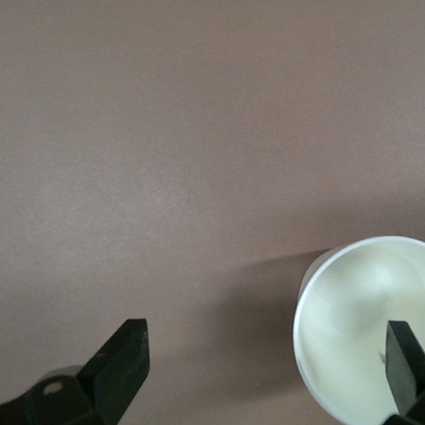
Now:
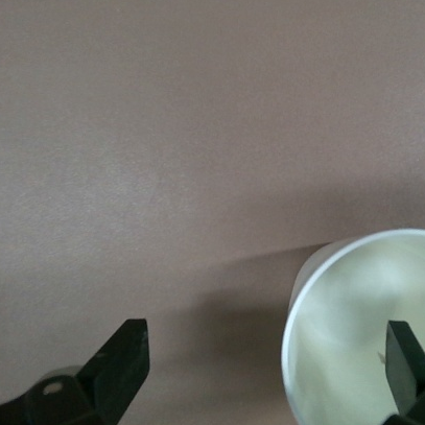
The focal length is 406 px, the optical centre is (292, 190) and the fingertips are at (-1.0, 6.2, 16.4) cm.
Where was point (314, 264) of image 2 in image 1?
[317, 265]
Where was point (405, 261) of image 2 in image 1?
[394, 264]
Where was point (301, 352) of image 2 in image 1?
[308, 338]
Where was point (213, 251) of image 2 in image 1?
[233, 255]
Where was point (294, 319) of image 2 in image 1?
[300, 313]
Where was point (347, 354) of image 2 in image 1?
[346, 343]
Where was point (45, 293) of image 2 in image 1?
[93, 291]
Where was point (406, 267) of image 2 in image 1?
[395, 270]
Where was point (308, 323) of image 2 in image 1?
[313, 316]
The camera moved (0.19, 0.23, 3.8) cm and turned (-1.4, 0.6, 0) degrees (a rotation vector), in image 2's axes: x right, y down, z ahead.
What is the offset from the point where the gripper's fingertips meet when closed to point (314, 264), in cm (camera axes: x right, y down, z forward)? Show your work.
Same point in image 1: (317, 265)
Lens distortion: small
Corrected for the turn = (317, 265) rotated by (1.4, -0.6, 0) degrees = (313, 255)
Parallax in y = 255 - 264 = -9 px, too small to triangulate
Estimated depth: about 18.1 cm
Right of the camera = (x - centre x) * depth / focal length = (314 - 292) * 18.1 / 406 = 1.0 cm
Down from the camera = (y - centre y) * depth / focal length = (264 - 190) * 18.1 / 406 = 3.3 cm
Offset = (right, down, depth) - fingertips = (1.0, 3.3, 18.1) - (-1.0, 6.2, 16.4) = (2.0, -2.9, 1.7) cm
Is that point where the fingertips would close? no
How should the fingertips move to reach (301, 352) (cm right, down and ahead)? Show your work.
Same point in image 1: (308, 338)
Lens distortion: small
Corrected for the turn = (308, 338) rotated by (1.4, -0.6, 0) degrees = (304, 327)
Parallax in y = 327 - 352 = -25 px
Pixels from centre = 327 - 190 = 137 px
Depth = (focal length * move down - pixels from centre * move ahead) / parallax = (406 * 0.23 - 137 * 3.8) / (-25) = (93.38 - 520.6) / (-25) = -427.22 / (-25) = 17.1 cm
Right of the camera = (x - centre x) * depth / focal length = (301 - 292) * 17.1 / 406 = 0.4 cm
Down from the camera = (y - centre y) * depth / focal length = (352 - 190) * 17.1 / 406 = 6.8 cm
Offset = (right, down, depth) - fingertips = (0.4, 6.8, 17.1) - (-1.0, 6.2, 16.4) = (1.4, 0.6, 0.7) cm
Is that point where the fingertips would close? maybe
